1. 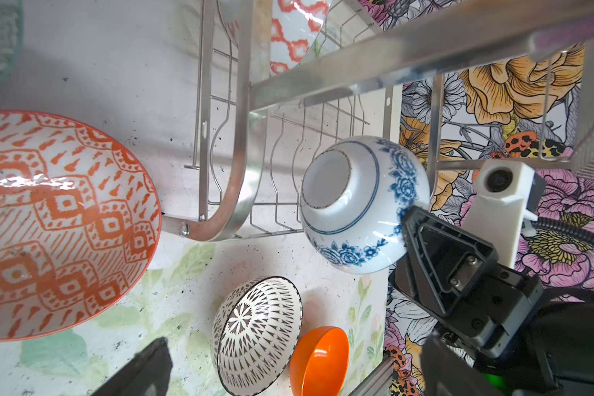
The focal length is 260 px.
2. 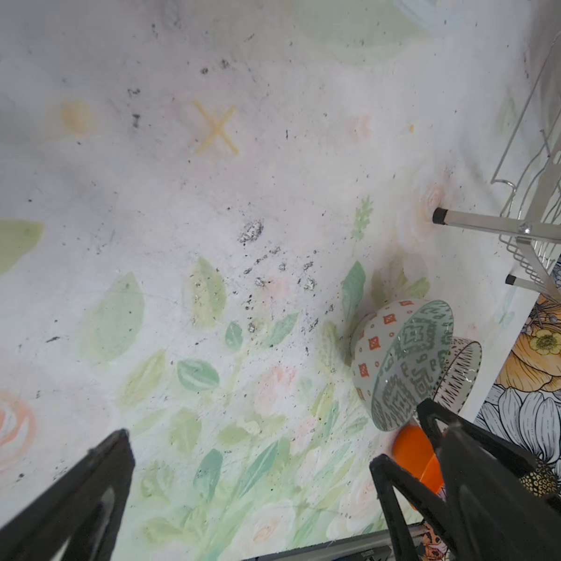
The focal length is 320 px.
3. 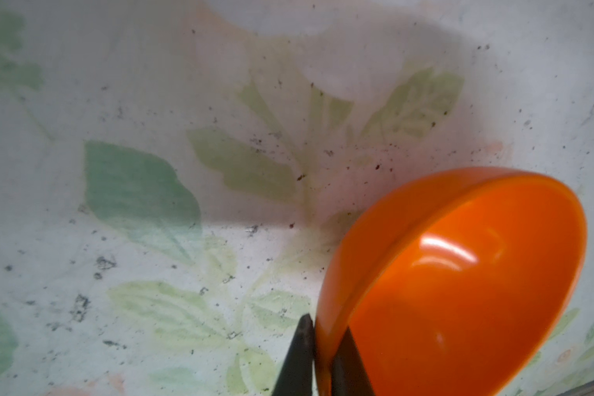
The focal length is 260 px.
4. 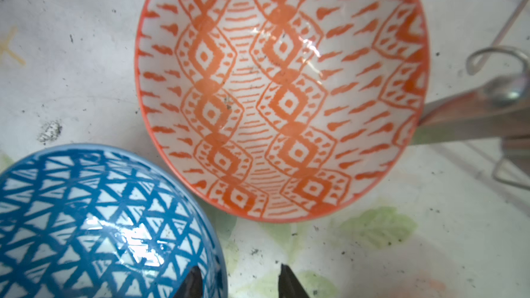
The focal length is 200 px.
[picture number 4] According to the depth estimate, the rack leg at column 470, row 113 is 63 millimetres from the camera.
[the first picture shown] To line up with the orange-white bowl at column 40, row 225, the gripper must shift left.
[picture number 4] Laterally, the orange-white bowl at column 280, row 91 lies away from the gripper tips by 27 millimetres right.
